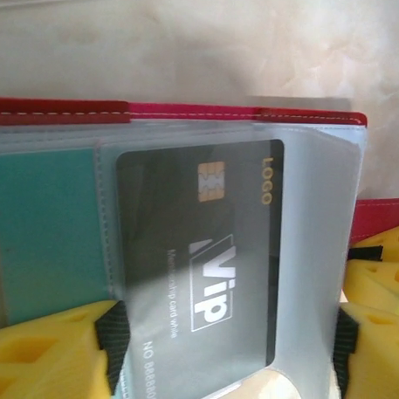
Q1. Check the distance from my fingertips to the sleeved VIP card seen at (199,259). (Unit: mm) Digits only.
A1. 19

